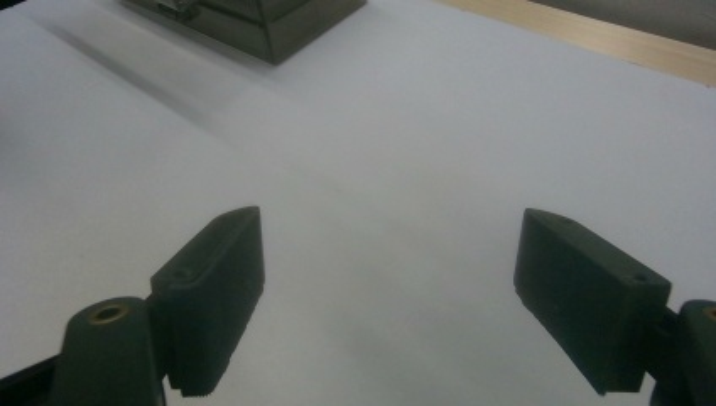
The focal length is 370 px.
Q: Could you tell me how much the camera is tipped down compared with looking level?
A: 55°.
